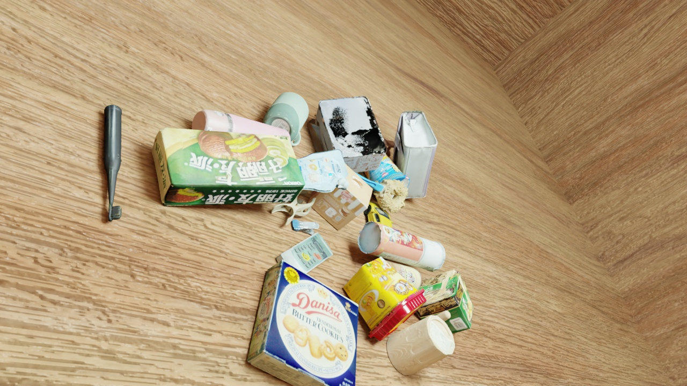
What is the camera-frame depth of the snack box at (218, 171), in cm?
84.4
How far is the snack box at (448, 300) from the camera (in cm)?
109.8
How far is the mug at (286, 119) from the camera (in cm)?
109.6
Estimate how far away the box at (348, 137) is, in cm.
120.8
